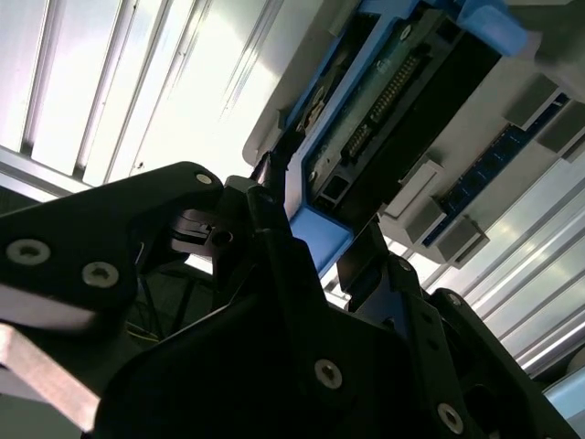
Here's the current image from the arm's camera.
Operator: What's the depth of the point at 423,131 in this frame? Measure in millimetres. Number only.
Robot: 108
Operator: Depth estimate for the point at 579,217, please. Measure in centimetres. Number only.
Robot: 31.1
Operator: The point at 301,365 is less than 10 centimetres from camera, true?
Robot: yep
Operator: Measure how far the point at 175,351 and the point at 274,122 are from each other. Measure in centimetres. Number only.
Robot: 21.7
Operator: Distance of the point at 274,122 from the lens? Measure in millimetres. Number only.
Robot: 260
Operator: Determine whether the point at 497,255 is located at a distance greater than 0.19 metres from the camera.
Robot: yep
